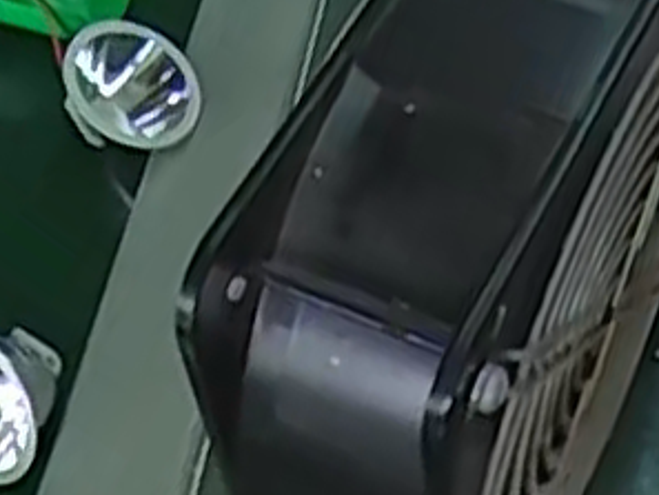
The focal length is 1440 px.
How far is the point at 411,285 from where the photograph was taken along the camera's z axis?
0.248 metres

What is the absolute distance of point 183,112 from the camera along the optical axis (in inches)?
16.65

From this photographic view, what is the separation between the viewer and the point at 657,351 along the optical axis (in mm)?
380

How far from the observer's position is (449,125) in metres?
0.256

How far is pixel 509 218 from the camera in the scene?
0.238m

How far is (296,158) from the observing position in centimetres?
25.4

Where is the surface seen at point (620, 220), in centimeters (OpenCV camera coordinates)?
(5.9, -0.5, 29.2)

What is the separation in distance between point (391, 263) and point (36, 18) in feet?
0.742

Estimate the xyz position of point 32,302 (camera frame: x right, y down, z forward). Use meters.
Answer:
(-0.105, 0.020, 0.511)

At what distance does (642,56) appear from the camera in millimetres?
299

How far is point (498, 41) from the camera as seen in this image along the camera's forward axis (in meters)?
0.267

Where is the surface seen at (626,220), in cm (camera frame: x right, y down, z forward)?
(6.0, -0.5, 29.3)

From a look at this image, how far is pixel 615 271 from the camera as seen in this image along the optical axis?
29.8cm

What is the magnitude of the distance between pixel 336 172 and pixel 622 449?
150 millimetres
